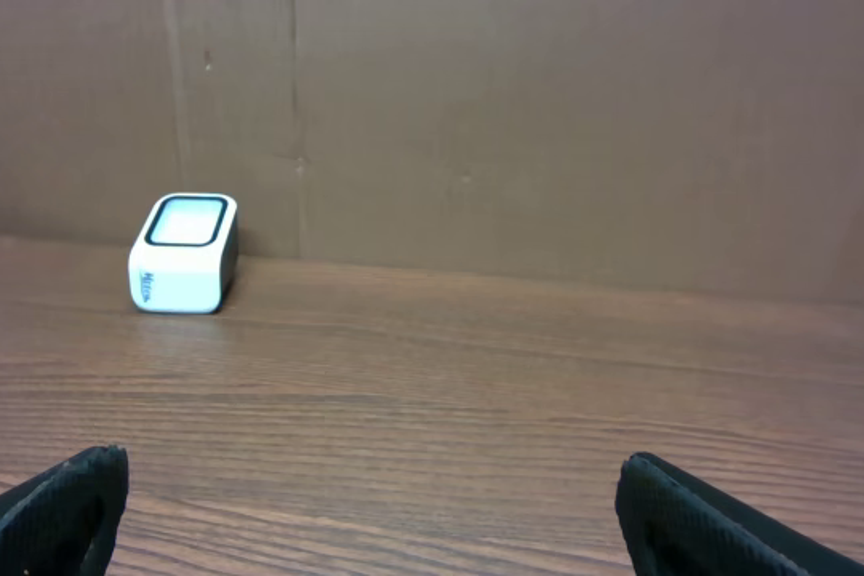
Report the distance the small white barcode scanner lies ahead of the fingertips along the gripper's heading. Use a full sentence.
Answer:
The fingertips would draw even with the small white barcode scanner after a forward move of 38.5 cm.
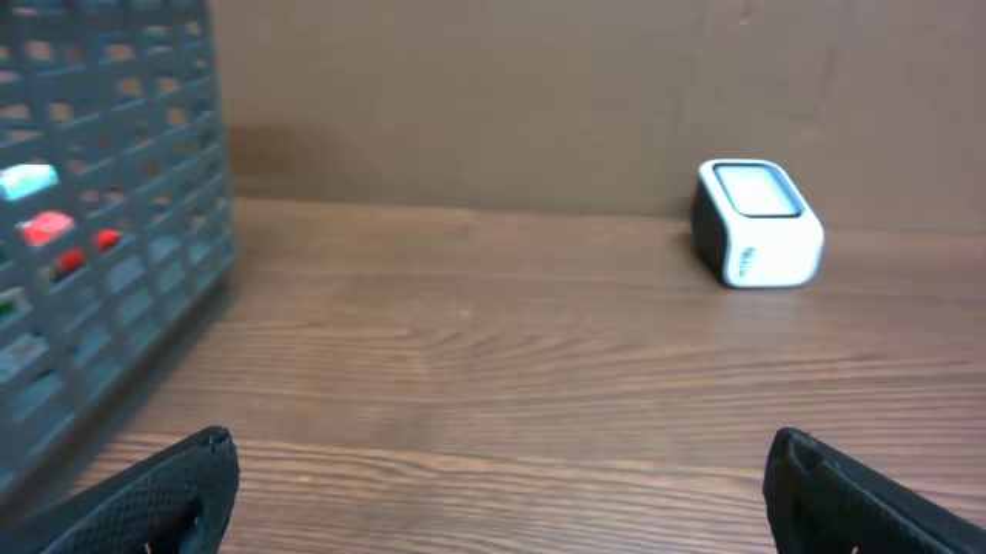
Report the distance the small white barcode scanner lies ahead of the fingertips along the gripper's heading. Use a full sentence.
Answer:
The fingertips would draw even with the small white barcode scanner after a forward move of 35.0 cm.
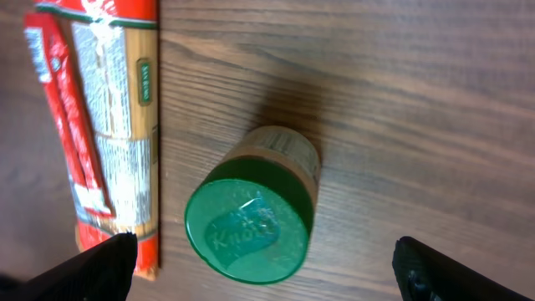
Report the distance the long pasta pack lies ahead of the fingertips along the gripper's heading. Use a full sentence.
Answer:
The fingertips would draw even with the long pasta pack after a forward move of 10.9 cm.
